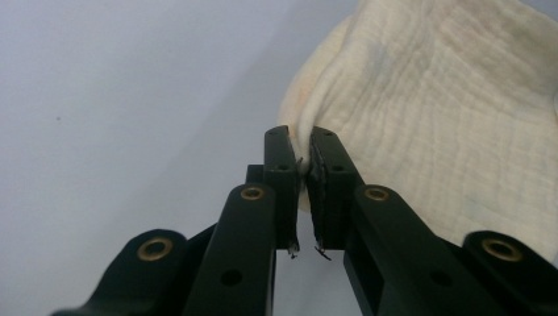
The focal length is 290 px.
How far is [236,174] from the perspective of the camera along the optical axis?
198 millimetres

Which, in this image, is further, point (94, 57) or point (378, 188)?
point (94, 57)

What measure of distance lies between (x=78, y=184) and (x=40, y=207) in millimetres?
26

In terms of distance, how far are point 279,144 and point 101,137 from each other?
161 mm

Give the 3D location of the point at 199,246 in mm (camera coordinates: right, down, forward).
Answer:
(-19, 21, 67)

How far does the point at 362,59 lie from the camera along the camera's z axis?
0.139 metres

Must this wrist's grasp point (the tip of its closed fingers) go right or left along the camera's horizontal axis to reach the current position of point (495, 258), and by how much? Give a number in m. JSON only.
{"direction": "right", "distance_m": 0.034}

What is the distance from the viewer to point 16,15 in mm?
227

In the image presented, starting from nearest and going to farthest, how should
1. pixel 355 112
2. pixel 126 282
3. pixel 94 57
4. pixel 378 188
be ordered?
pixel 126 282
pixel 378 188
pixel 355 112
pixel 94 57

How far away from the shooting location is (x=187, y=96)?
0.700 feet

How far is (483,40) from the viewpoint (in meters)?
0.157

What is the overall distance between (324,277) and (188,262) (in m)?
0.140

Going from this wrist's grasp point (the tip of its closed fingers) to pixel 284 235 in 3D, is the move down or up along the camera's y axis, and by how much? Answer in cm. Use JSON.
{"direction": "down", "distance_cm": 2.1}

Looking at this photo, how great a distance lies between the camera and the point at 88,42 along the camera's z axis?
0.223 meters

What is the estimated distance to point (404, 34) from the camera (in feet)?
0.507

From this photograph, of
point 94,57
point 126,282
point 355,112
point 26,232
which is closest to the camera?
point 126,282

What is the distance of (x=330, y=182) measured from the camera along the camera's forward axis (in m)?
0.081

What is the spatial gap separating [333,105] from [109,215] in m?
0.157

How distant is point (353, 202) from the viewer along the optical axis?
75 mm

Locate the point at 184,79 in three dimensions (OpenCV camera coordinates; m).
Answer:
(-0.072, -0.060, 0.217)

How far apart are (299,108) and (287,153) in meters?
0.045

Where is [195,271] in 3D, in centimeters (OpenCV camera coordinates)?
(-1.9, 2.6, 6.4)

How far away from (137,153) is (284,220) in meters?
0.153

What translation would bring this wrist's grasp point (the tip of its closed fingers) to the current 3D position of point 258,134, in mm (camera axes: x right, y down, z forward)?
(-25, -19, 96)

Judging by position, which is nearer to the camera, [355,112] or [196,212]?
[355,112]

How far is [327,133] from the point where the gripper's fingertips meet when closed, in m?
0.014

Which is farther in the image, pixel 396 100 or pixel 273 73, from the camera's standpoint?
pixel 273 73
